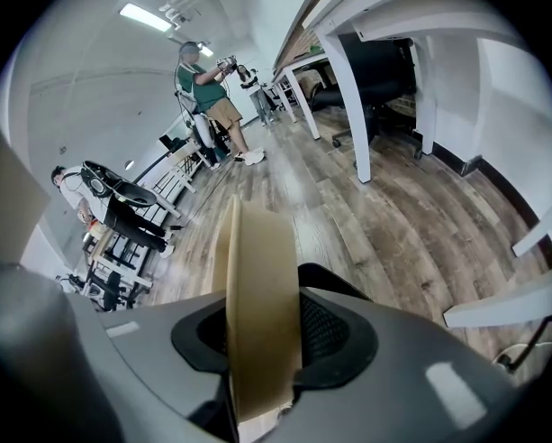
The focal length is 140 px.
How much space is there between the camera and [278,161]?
4.333ft

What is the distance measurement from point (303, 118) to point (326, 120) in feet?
2.083

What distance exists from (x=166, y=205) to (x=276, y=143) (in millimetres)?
2064

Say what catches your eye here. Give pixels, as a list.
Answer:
- container (259, 283)

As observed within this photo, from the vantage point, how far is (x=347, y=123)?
1173mm

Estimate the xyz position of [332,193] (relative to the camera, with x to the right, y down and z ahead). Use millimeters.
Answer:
(331, -163, 754)

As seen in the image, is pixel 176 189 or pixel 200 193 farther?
pixel 176 189

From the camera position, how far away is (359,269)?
472 mm

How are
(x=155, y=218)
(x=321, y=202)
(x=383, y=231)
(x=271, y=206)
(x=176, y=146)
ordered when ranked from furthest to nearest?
(x=176, y=146) > (x=155, y=218) > (x=271, y=206) > (x=321, y=202) > (x=383, y=231)

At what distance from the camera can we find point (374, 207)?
57.8 cm

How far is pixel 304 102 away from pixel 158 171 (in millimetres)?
2429

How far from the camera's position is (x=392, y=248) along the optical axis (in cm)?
44.4

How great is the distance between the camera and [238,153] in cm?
213.8

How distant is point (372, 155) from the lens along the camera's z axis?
0.760 metres

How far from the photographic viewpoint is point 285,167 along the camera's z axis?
1194 millimetres

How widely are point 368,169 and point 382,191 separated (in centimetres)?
13.5

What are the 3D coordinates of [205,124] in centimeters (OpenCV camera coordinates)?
(-80.2, -111.5, 126.8)

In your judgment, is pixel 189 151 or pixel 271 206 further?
pixel 189 151
